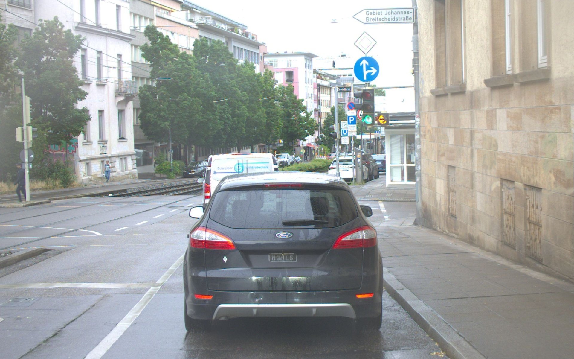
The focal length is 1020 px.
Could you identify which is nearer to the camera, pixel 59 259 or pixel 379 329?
pixel 379 329

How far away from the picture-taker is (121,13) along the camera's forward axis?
3052 inches

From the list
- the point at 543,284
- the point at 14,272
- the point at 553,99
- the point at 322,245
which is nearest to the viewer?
the point at 322,245

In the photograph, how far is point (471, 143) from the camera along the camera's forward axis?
58.2 feet

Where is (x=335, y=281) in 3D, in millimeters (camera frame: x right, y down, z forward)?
(414, 860, 8391)

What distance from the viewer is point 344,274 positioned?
8453 mm

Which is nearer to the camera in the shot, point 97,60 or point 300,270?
point 300,270

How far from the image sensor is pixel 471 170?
1785 centimetres

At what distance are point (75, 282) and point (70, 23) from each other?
167ft

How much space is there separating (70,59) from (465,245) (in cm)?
4732

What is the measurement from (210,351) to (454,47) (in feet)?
42.1

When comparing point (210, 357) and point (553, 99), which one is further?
point (553, 99)

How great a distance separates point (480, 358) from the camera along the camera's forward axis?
25.2 feet

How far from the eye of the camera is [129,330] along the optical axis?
9.78 meters

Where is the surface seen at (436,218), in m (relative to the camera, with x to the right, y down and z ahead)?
(3.22, 0.91, 21.85)

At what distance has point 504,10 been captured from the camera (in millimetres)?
15001

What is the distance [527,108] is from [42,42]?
168ft

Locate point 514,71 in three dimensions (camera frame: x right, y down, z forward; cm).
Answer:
(337, -151, 1502)

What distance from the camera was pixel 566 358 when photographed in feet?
24.3

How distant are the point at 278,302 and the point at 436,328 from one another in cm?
168

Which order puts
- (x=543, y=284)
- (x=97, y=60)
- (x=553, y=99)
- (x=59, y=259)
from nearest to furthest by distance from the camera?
(x=543, y=284), (x=553, y=99), (x=59, y=259), (x=97, y=60)

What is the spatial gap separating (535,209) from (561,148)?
1601mm

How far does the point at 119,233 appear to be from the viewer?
80.9 feet
